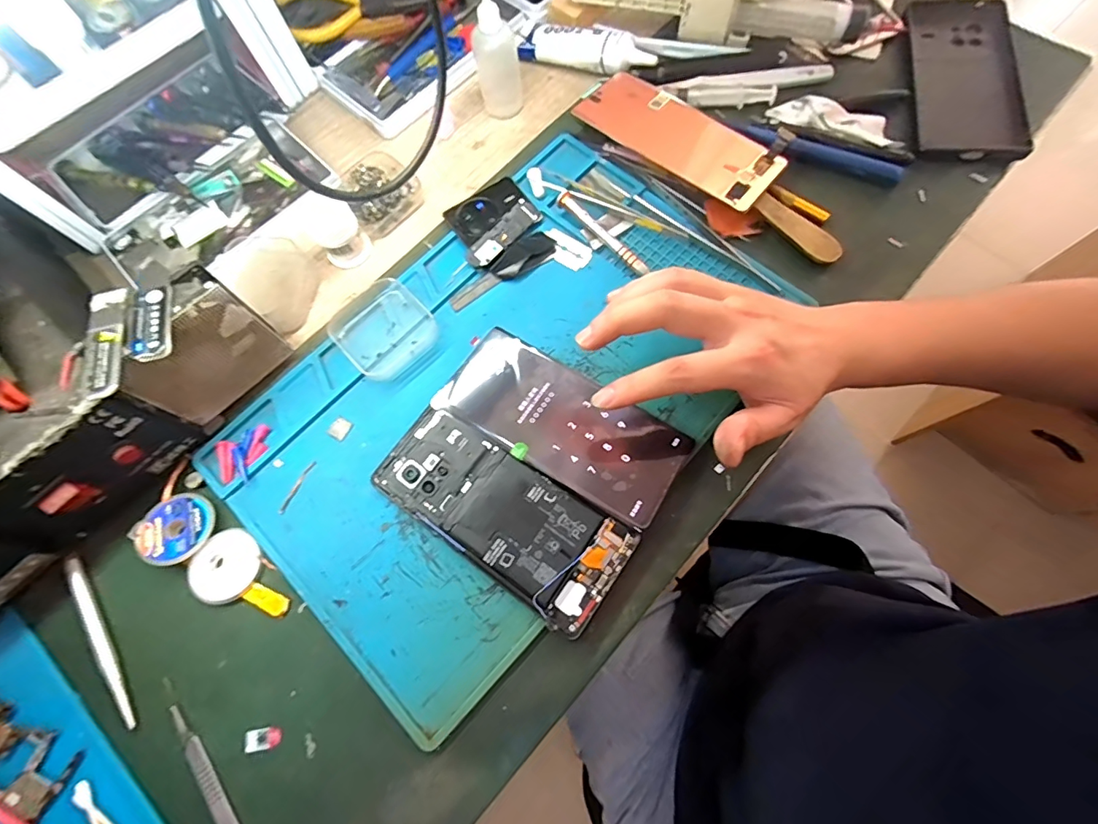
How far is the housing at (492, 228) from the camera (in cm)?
37.4
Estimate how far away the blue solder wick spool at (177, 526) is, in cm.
31.1
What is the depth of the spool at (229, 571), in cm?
30.4
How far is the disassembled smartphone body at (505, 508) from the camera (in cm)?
30.4
